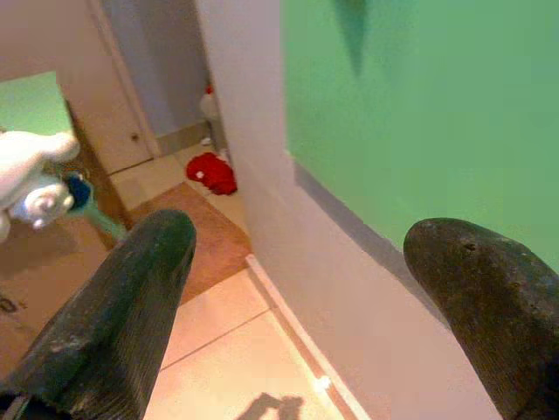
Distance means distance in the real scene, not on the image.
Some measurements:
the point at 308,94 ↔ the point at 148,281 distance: 31.7cm
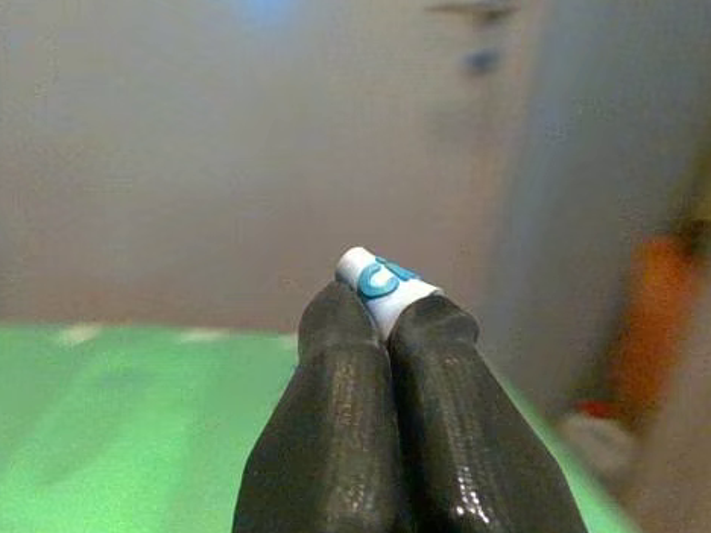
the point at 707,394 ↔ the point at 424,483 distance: 102.6cm
